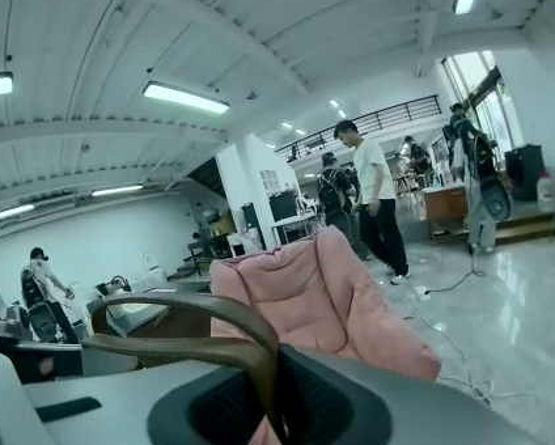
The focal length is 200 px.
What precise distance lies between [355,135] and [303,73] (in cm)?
155.8

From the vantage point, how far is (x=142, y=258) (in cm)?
440.1

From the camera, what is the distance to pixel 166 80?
1.893 m

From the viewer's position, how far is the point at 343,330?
2.217ft

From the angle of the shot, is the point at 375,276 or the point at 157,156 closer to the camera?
the point at 375,276

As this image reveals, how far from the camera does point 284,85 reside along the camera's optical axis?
2800mm

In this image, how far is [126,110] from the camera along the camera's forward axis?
6.732ft

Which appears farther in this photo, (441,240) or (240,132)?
(240,132)

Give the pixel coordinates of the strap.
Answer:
(202, 318)

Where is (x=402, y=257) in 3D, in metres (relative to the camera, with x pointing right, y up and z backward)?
(1.213, -0.310, -1.710)

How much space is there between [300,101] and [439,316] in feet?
10.911

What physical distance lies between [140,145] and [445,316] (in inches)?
181.63

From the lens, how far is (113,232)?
396.7cm

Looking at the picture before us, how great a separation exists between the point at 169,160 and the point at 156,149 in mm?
729

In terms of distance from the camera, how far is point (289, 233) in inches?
143.51

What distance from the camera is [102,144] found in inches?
96.48

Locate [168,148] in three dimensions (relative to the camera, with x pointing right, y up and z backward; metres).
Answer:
(-2.157, 1.520, -3.605)

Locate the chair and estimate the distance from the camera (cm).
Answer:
(313,291), 80.2 cm

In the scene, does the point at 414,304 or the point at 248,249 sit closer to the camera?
the point at 414,304
